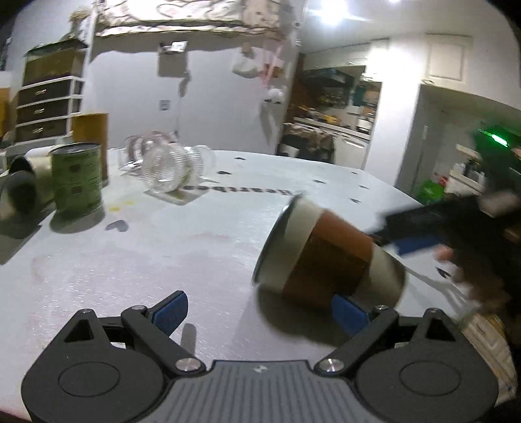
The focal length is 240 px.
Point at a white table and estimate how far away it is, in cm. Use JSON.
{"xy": [195, 254], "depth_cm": 22.6}
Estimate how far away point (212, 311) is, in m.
0.169
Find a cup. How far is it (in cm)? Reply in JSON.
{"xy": [329, 256], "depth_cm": 14.2}
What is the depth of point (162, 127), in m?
1.087
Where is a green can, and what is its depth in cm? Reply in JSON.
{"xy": [77, 179], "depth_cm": 22.0}
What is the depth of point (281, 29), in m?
0.942
